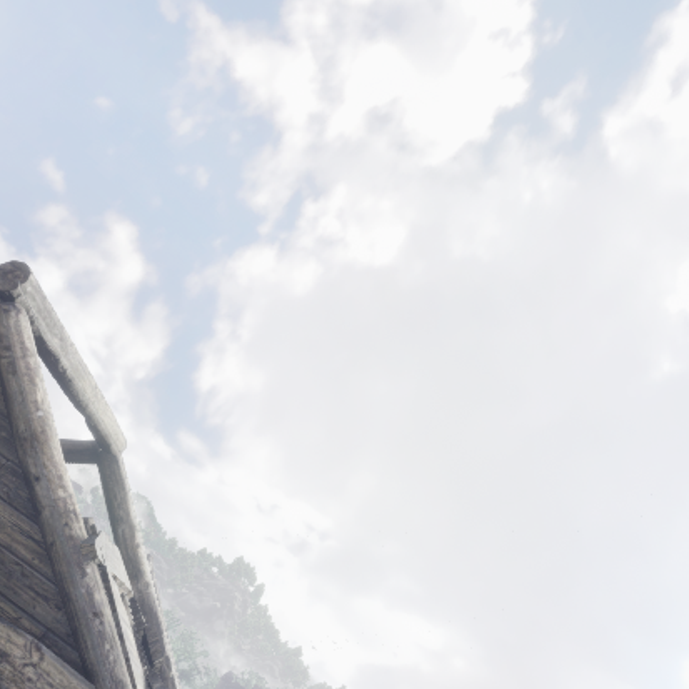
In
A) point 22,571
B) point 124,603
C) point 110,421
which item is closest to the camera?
point 22,571

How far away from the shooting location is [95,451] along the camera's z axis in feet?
34.8

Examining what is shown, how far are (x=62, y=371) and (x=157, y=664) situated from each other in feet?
13.9

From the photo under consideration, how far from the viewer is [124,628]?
5712 millimetres

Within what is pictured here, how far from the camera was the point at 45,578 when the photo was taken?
5.40 metres

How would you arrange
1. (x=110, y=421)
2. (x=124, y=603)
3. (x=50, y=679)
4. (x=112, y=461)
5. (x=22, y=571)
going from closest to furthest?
1. (x=50, y=679)
2. (x=22, y=571)
3. (x=124, y=603)
4. (x=110, y=421)
5. (x=112, y=461)

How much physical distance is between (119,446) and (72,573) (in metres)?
5.43

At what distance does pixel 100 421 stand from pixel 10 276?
3.62 meters

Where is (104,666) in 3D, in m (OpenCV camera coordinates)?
(-2.13, 2.90, 5.07)

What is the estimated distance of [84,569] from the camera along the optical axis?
214 inches

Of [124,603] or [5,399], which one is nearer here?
[5,399]

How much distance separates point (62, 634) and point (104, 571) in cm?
62

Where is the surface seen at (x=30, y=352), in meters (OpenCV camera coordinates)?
(-3.52, 0.09, 6.42)

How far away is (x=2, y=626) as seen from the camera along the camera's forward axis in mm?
5084

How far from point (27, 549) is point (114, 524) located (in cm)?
479

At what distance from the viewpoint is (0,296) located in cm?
667

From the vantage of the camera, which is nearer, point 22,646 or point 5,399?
point 22,646

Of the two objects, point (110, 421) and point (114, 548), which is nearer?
point (114, 548)

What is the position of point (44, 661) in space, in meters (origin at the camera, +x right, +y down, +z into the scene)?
(-2.62, 2.80, 5.01)

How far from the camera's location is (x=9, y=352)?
6301 mm

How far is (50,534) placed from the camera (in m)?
5.52

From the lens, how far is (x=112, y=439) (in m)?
10.2

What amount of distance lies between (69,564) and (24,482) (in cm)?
102
